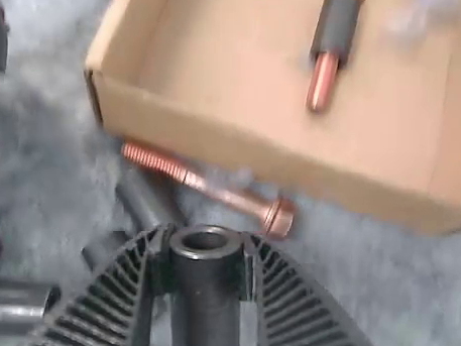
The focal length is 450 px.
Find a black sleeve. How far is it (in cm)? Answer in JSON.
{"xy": [202, 313], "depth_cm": 11.6}
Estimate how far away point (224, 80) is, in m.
0.21
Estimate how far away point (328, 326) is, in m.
0.09
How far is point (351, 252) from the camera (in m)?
0.18
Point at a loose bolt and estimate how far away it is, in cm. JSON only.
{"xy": [207, 189], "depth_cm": 18.1}
